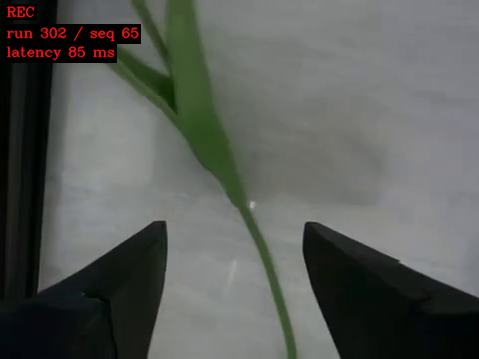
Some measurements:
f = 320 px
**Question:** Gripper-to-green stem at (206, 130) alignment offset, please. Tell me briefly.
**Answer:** Slide 0.5 in left and 1.0 in up.

